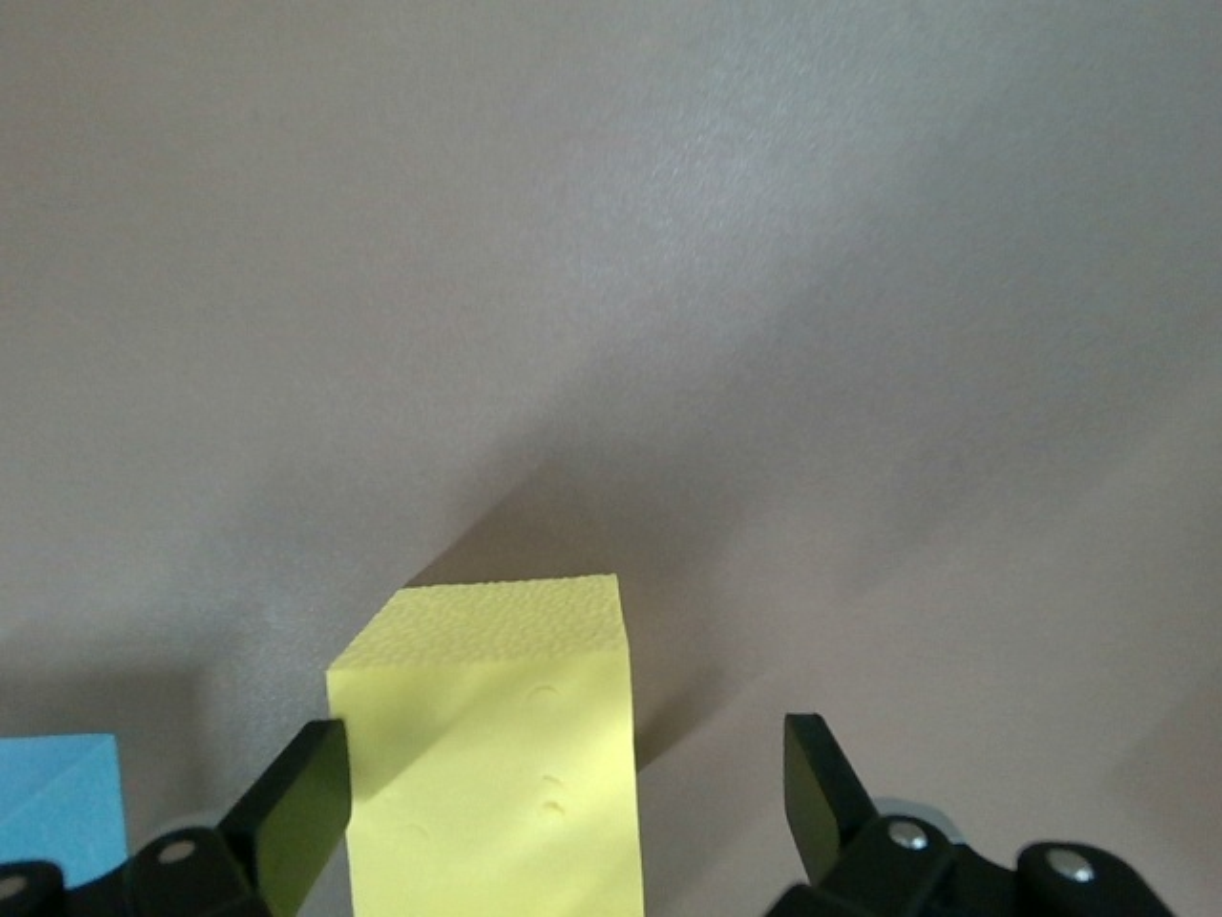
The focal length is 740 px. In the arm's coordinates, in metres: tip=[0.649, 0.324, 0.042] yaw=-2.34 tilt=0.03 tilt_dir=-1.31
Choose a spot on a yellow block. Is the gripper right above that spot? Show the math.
Yellow block: pixel (493, 757)
Where the gripper would land: (566, 730)
Gap right in the image ≈ -0.015 m
Gap up in the image ≈ 0.002 m
Image right, in the arm's axes = (cos(yaw), sin(yaw)) = (cos(-2.34), sin(-2.34)) = (-0.696, -0.718)
Image up, in the arm's axes = (-sin(yaw), cos(yaw)) = (0.718, -0.696)
Move = gap right × image right + gap up × image up = -0.015 × (-0.696, -0.718) + 0.002 × (0.718, -0.696) = (0.012, 0.009) m
Target = tip + move = (0.649, 0.324) + (0.012, 0.009) = (0.661, 0.333) m
Length of the move = √(0.012² + 0.009²) = 0.015 m
Lined up (within 0.02 m)? 0.015 < 0.02, so yes
